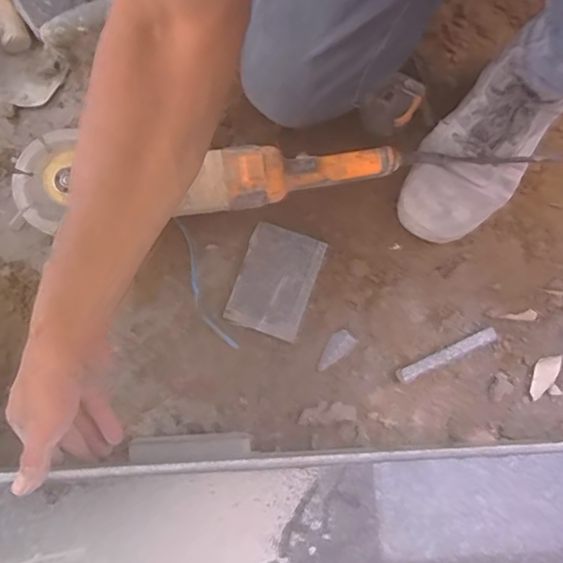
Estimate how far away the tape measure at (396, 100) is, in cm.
60.8
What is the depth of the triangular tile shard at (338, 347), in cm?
57.7
